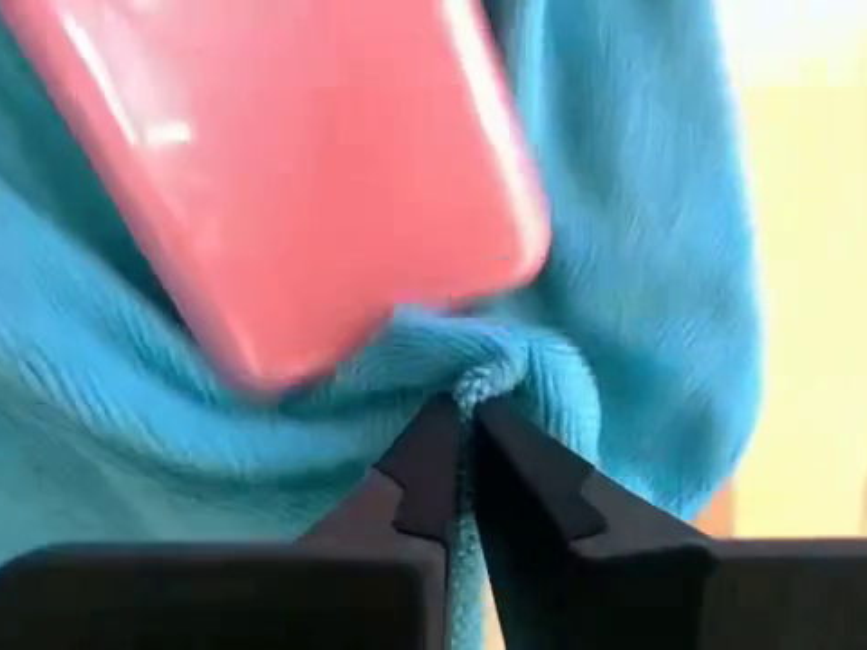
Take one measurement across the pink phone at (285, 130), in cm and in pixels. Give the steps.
Actual span ≈ 7.3 cm
Edges: (119, 207), (488, 38)
Span in the image = √((488 - 119)² + (207 - 38)²) = 406 px
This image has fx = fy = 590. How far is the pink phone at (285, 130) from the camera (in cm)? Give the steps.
Distance = focal length · actual span / span in the image = 590 · 7.3 / 406 = 10.6 cm
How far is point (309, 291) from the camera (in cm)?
10.8
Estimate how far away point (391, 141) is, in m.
0.11
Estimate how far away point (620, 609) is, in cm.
4.5
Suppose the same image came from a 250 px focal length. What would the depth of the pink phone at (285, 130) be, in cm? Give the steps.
Distance = focal length · actual span / span in the image = 250 · 7.3 / 406 = 4.5 cm
